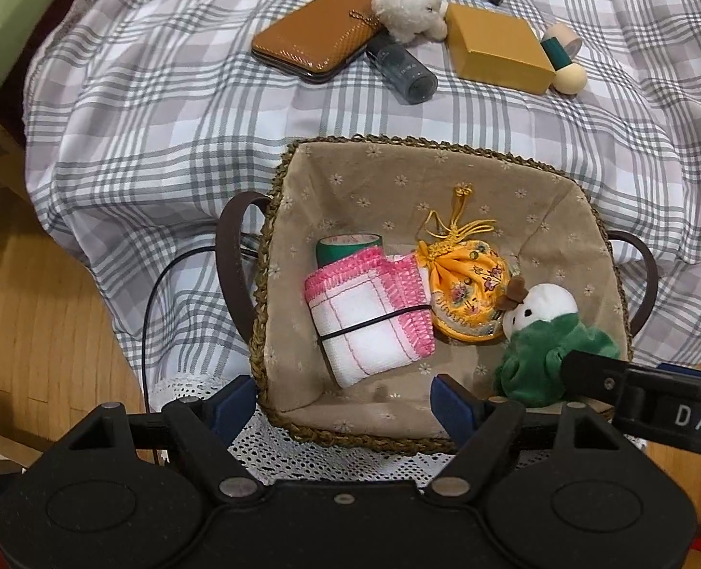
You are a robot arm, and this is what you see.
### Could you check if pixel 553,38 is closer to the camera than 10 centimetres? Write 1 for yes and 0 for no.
0

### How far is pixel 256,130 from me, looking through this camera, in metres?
0.23 metres

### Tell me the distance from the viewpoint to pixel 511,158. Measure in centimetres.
23 centimetres

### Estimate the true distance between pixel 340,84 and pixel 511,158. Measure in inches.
5 inches

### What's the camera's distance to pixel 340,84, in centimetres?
24 centimetres

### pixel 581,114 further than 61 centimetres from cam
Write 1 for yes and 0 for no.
0

